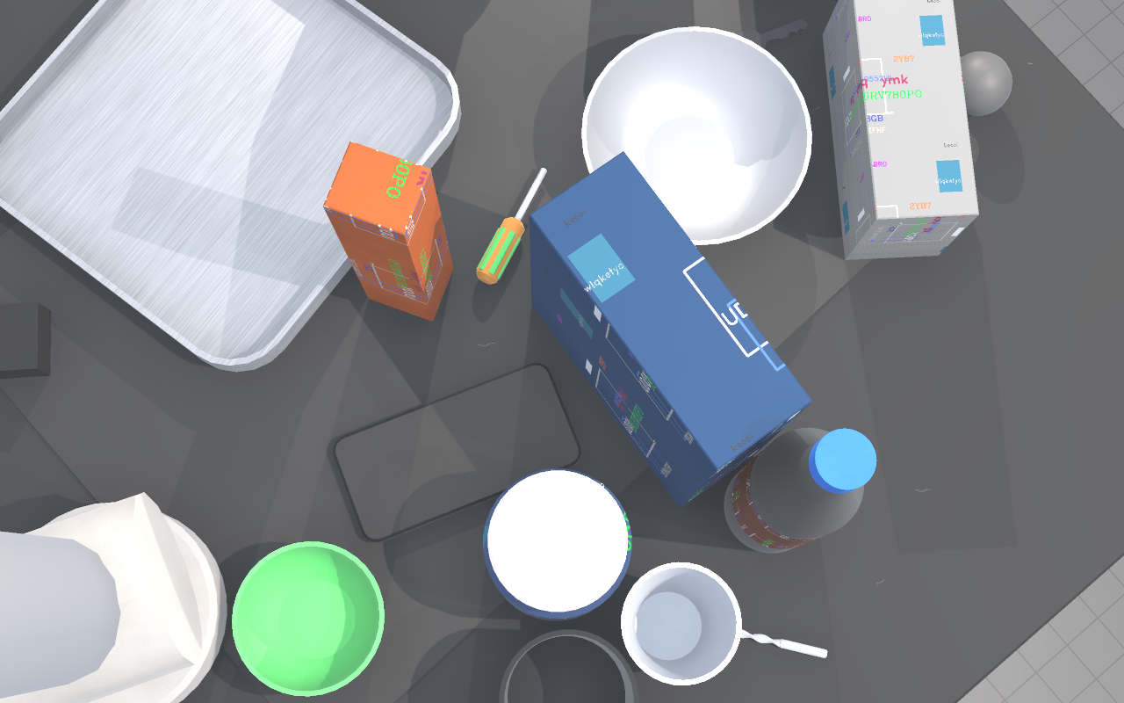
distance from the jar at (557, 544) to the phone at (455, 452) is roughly 129 millimeters
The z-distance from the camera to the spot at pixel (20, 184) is 940 millimeters.
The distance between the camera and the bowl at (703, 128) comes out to 954 millimeters.
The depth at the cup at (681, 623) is 887 millimeters.
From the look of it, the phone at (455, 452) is 902 millimeters from the camera.
